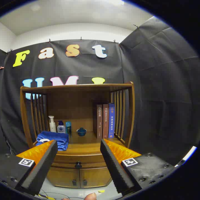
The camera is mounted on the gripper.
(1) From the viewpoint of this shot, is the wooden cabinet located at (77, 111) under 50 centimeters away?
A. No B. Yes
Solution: A
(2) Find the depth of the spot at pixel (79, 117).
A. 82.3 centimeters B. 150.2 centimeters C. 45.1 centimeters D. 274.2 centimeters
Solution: A
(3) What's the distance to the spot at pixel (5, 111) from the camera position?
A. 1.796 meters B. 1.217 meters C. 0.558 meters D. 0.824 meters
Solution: D
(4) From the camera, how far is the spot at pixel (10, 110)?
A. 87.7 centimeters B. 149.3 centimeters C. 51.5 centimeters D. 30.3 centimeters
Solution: A
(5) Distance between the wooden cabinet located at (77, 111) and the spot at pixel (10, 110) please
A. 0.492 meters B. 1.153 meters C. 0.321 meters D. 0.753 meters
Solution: B
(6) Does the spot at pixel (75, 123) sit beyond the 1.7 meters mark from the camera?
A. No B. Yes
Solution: A
